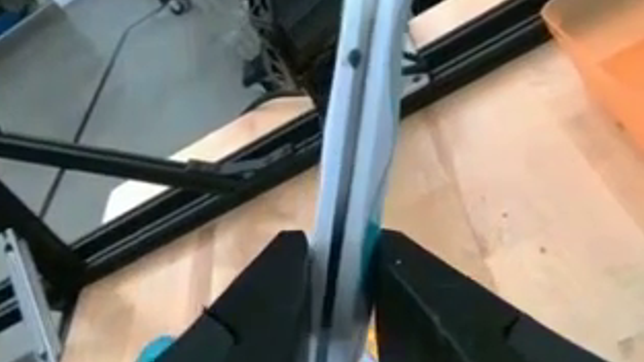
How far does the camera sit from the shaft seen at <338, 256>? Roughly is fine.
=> Around 97 mm.
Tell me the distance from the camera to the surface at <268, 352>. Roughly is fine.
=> Around 66 mm.
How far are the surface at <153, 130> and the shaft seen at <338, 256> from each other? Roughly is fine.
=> Around 3247 mm.
